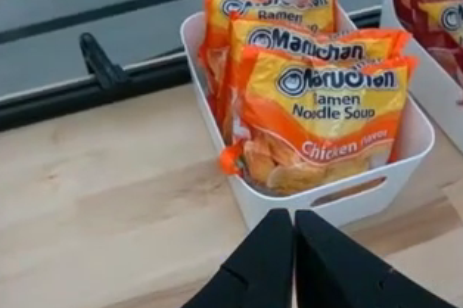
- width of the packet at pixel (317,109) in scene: 12 cm.
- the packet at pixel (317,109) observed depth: 32 cm.
